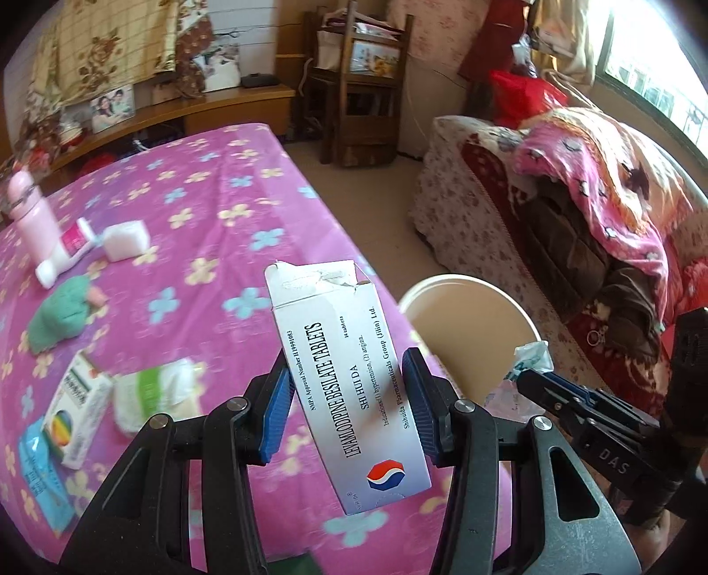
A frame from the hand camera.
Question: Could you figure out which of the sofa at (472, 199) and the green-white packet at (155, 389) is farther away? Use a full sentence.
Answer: Of the sofa at (472, 199) and the green-white packet at (155, 389), the one sitting further away is the sofa.

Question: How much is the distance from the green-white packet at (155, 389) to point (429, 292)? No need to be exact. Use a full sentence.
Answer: The distance from the green-white packet at (155, 389) to point (429, 292) is 15 inches.

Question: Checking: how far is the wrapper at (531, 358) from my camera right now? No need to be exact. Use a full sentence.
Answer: The distance from the camera to the wrapper at (531, 358) is 6 inches.

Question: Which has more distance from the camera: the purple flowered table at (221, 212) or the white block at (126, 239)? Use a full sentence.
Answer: Of the white block at (126, 239) and the purple flowered table at (221, 212), the one sitting further away is the purple flowered table.

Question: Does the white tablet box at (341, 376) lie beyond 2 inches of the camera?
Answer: Yes

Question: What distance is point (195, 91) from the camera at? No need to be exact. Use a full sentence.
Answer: In this image, the depth of point (195, 91) is roughly 37 inches.

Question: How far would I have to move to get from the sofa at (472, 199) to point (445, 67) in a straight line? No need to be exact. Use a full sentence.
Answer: The distance of the sofa at (472, 199) from point (445, 67) is about 41 inches.

